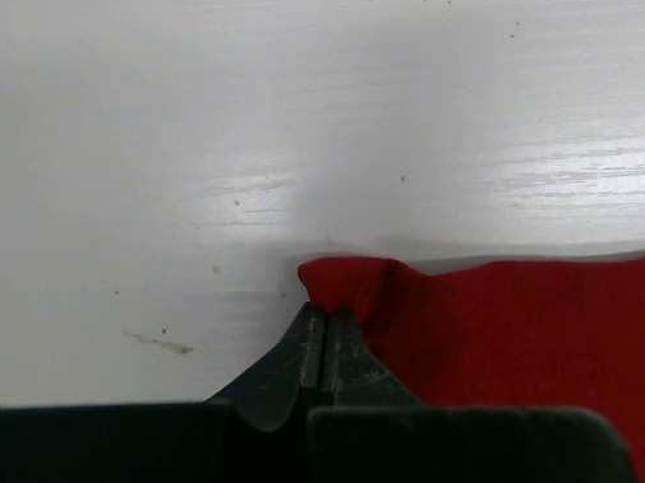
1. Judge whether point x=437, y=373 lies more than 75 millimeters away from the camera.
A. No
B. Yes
B
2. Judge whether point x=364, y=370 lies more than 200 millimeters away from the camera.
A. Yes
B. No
B
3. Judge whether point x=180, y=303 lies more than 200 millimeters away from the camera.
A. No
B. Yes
A
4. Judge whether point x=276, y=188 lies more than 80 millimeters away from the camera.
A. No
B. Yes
B
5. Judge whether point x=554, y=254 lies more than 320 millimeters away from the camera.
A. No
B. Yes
A
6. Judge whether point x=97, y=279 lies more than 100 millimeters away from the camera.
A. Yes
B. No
A
